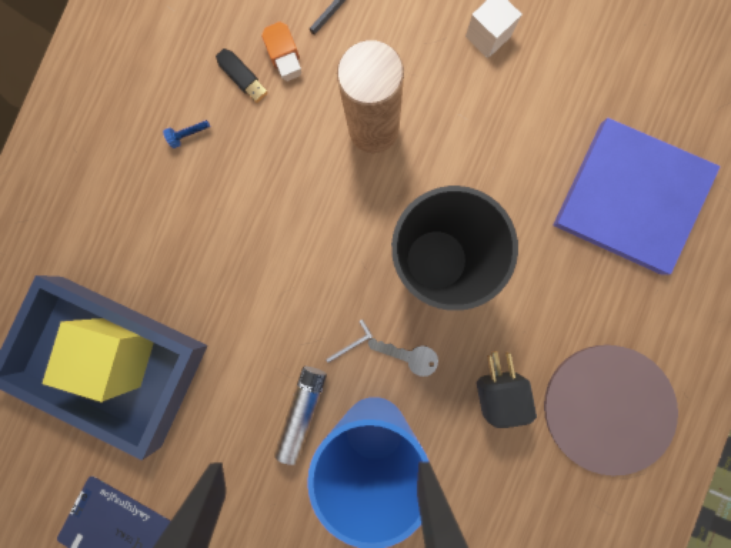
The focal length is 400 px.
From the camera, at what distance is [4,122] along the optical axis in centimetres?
46.5

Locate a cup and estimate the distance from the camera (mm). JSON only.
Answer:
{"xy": [367, 477], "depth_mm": 264}

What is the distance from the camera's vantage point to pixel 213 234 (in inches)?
12.03

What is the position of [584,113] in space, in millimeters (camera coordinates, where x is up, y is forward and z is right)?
(119, 297, 162)

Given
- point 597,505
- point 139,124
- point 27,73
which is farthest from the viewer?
point 27,73

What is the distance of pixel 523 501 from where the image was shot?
0.933ft

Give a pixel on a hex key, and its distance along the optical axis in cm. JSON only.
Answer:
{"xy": [353, 344], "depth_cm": 29.3}

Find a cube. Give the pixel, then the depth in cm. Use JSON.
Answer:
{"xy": [97, 358], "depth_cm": 25.9}

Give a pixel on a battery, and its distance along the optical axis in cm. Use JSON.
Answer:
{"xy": [300, 415], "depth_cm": 27.7}

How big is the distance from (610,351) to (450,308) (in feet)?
0.488

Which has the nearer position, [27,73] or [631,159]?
[631,159]

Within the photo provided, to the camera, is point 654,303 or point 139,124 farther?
point 139,124

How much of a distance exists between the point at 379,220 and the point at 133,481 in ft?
0.876

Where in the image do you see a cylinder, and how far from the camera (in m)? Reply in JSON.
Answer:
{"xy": [371, 93], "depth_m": 0.225}

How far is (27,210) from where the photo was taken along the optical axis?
0.314 metres

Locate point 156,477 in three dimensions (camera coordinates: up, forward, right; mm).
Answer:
(-151, 298, -155)

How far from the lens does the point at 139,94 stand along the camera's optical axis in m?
0.314

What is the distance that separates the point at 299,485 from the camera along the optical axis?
292 mm

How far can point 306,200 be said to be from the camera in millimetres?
303

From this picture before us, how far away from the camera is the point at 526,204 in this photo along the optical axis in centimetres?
29.5

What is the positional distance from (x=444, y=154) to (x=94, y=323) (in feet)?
0.913

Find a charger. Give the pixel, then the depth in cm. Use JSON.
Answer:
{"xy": [506, 396], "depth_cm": 25.4}

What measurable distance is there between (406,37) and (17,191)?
32.5 cm
